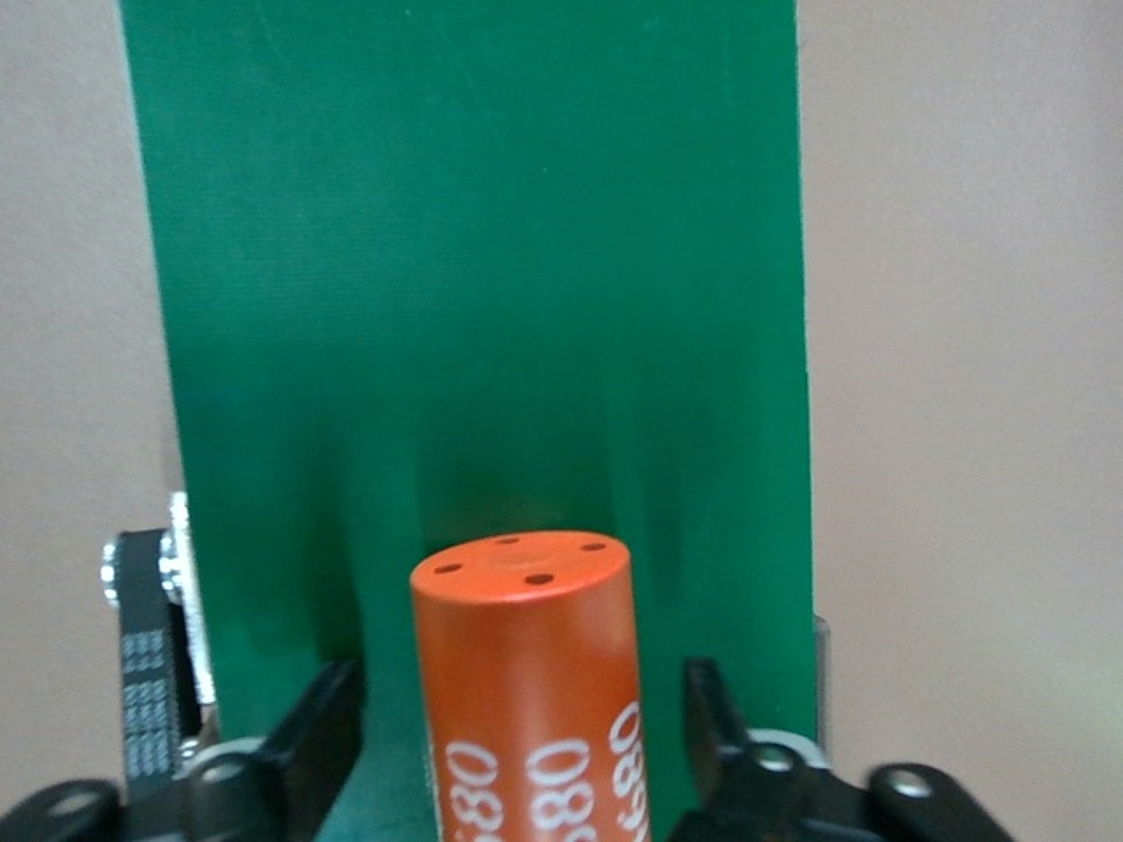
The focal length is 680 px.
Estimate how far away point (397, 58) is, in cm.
14.5
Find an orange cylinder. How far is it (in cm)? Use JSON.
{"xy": [523, 618], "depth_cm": 11.4}
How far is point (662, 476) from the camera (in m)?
0.17
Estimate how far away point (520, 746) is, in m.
0.12
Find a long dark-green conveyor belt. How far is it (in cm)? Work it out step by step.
Position in the image: (481, 262)
Opposite edges: (179, 426), (806, 405)
Size in pixels = √((806 − 179)² + (426 − 405)²) = 627 px
Real size ≈ 14.7 cm
Distance from the camera = focal length × real size / size in pixels = 680 × 14.7 / 627 = 15.9 cm
